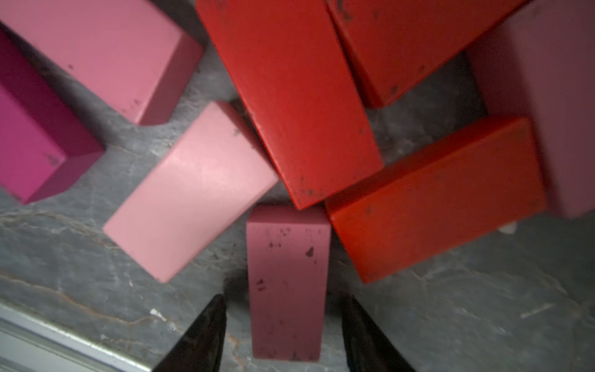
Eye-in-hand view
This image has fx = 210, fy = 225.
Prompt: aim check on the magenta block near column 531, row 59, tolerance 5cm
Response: nope

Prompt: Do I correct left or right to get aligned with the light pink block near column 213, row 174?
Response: left

